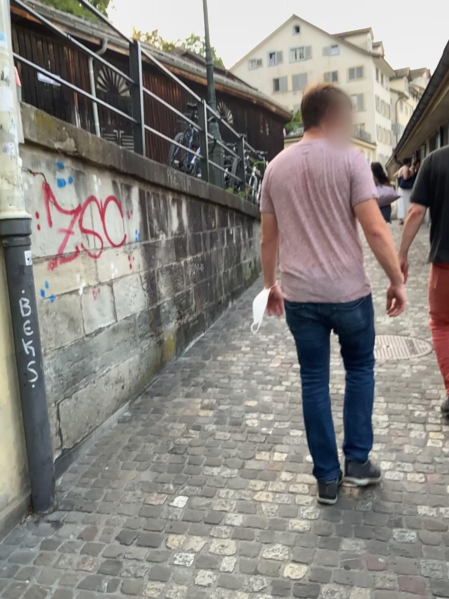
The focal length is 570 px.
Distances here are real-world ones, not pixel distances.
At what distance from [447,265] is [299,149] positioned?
1.19 metres

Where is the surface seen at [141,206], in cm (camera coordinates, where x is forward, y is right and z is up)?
(432, -62, 70)

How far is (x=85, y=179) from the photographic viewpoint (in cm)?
342

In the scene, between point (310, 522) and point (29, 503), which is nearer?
point (310, 522)

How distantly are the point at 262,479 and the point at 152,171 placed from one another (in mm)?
2514

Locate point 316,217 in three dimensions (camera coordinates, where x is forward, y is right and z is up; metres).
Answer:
(2.44, 0.39, 0.35)

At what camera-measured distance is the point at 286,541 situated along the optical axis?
94.1 inches

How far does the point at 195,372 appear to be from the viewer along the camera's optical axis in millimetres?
4515

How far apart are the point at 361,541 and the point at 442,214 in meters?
1.74

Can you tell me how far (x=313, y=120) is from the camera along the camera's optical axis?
251 cm

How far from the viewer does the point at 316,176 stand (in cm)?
242

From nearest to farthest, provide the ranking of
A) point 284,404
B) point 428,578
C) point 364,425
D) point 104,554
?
point 428,578 < point 104,554 < point 364,425 < point 284,404

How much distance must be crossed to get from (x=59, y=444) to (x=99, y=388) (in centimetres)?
53

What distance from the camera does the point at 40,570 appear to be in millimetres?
2295

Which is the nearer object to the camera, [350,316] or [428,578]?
[428,578]

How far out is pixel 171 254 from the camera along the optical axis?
4.90m

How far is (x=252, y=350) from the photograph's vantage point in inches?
195

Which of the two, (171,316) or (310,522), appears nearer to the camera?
(310,522)

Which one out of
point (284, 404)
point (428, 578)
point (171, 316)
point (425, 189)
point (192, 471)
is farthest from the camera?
point (171, 316)

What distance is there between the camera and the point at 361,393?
261 centimetres

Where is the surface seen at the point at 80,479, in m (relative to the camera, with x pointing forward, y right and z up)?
(2.97, -0.74, -0.93)

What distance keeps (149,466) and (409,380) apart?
6.58 ft

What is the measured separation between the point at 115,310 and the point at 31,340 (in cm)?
118
